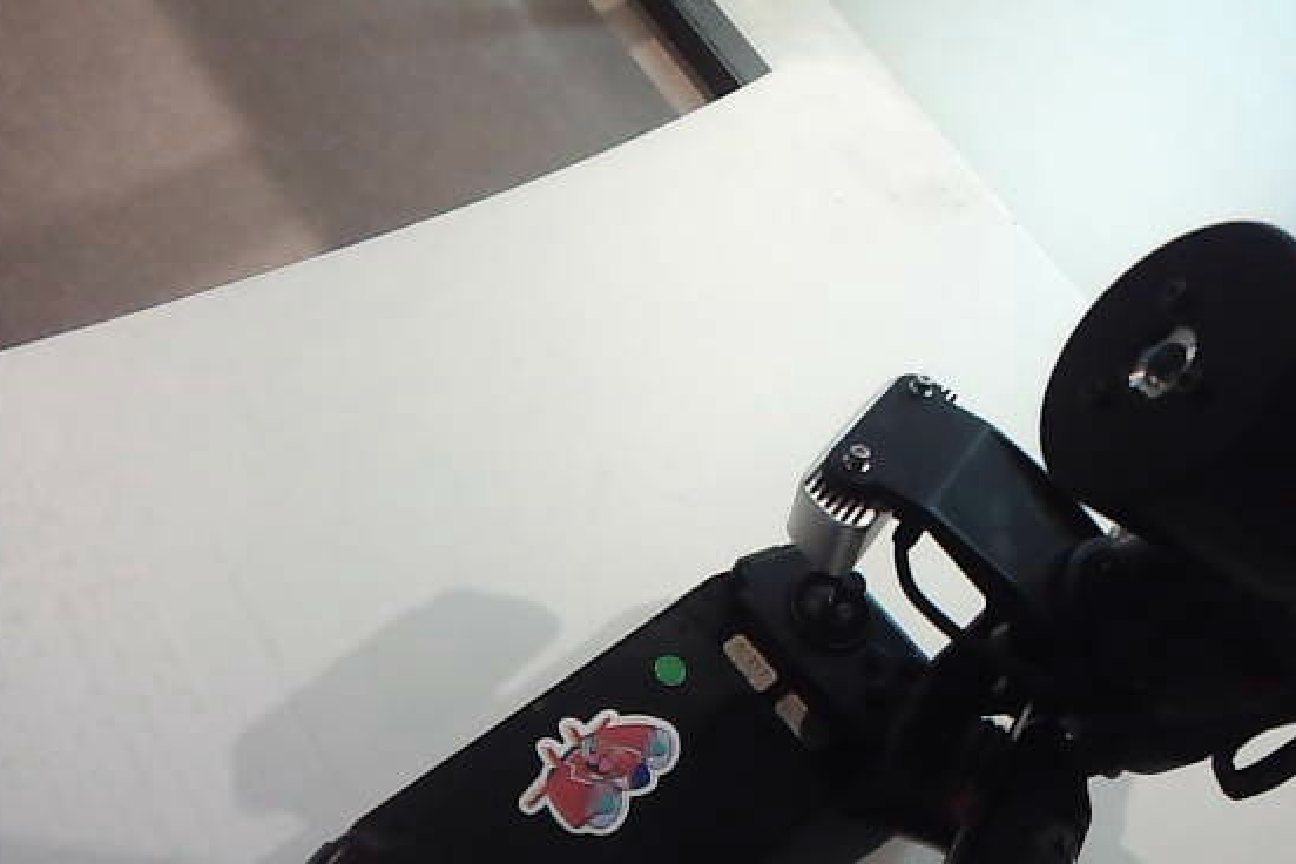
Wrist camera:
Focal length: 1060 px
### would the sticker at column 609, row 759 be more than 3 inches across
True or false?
False.

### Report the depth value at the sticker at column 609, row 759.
0.324 metres.

